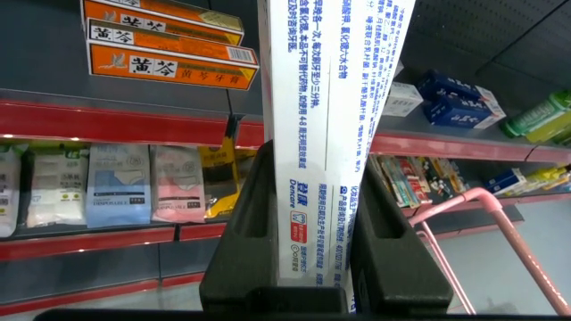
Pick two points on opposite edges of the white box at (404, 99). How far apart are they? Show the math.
Physical size ≈ 5.9 cm
Endpoints: (399, 116), (409, 84)
Size in the image = √((409 - 399)² + (116 - 84)²) = 34 px
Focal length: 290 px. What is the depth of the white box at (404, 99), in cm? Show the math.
Distance = focal length × physical size / size in the image = 290 × 5.9 / 34 = 50.3 cm
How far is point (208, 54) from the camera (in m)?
0.352
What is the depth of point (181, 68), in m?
0.347
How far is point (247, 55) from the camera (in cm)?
38.1
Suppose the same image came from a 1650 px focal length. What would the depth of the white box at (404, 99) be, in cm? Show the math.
Distance = focal length × physical size / size in the image = 1650 × 5.9 / 34 = 286.3 cm
